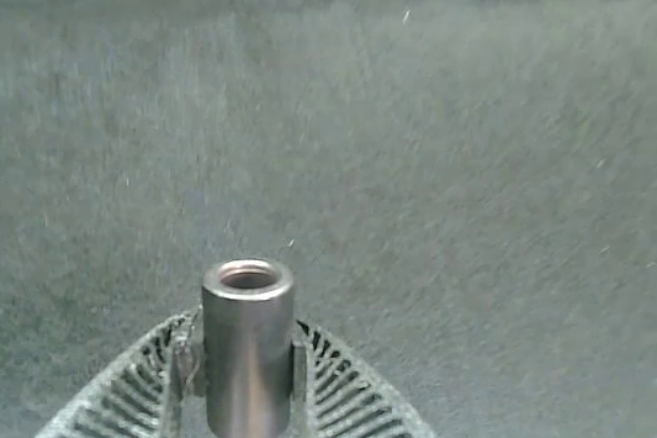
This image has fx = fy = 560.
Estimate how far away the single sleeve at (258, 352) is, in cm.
12.0
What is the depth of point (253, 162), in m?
0.206
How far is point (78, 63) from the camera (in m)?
0.201
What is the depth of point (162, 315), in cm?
18.4
